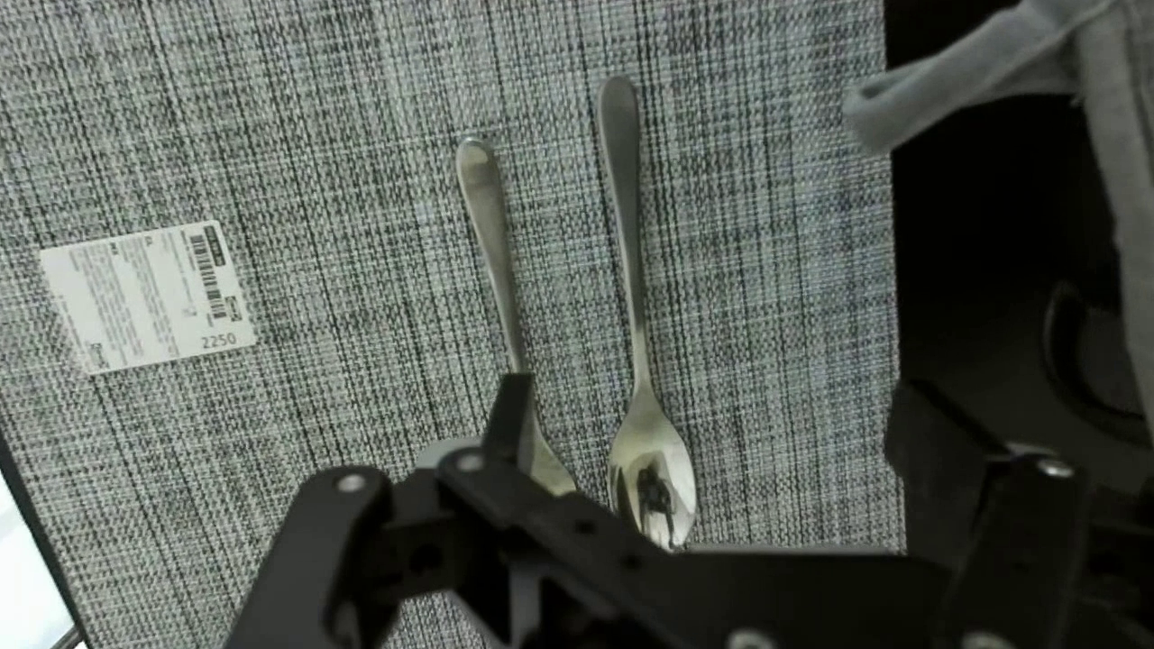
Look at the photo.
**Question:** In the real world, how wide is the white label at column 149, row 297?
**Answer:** 6.1 centimetres

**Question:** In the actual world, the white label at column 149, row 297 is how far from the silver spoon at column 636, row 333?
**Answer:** 16.8 centimetres

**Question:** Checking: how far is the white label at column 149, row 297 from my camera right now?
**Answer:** 22.5 centimetres

